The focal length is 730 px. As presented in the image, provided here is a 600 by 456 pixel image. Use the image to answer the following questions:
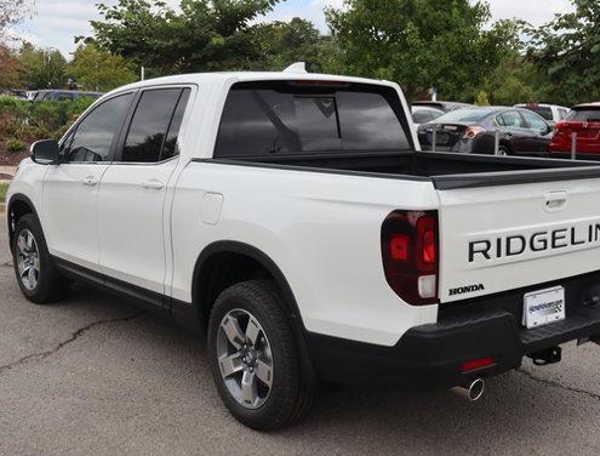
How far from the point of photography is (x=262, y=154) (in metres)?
4.37

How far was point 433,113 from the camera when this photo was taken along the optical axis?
783 inches

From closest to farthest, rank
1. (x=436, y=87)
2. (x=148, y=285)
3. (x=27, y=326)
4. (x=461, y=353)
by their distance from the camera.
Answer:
(x=461, y=353), (x=148, y=285), (x=27, y=326), (x=436, y=87)

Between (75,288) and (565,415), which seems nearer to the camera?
(565,415)

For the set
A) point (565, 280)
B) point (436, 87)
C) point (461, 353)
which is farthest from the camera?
point (436, 87)

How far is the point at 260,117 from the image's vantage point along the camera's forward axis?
440 cm

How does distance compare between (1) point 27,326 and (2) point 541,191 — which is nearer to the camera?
(2) point 541,191

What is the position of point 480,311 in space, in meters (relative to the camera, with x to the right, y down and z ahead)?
(0.80, 0.37, 3.22)

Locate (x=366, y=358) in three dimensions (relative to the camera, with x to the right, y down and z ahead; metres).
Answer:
(0.29, 0.56, 3.15)

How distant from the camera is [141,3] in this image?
1622 cm

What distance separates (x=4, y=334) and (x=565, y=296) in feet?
12.8

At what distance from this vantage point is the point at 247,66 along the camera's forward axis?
673 inches

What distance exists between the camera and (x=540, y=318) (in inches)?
136

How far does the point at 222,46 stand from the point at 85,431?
12700 millimetres

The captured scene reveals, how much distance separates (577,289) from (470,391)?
37.4 inches

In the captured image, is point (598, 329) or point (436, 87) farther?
point (436, 87)

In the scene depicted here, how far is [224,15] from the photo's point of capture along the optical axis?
616 inches

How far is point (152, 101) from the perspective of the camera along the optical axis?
15.6 feet

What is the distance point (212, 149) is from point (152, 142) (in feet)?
2.03

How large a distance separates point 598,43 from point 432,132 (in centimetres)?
477

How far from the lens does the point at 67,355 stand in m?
4.92

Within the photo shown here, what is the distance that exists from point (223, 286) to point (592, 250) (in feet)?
6.43

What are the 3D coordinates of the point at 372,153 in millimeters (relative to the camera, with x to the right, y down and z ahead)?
(483, -495, 4857)
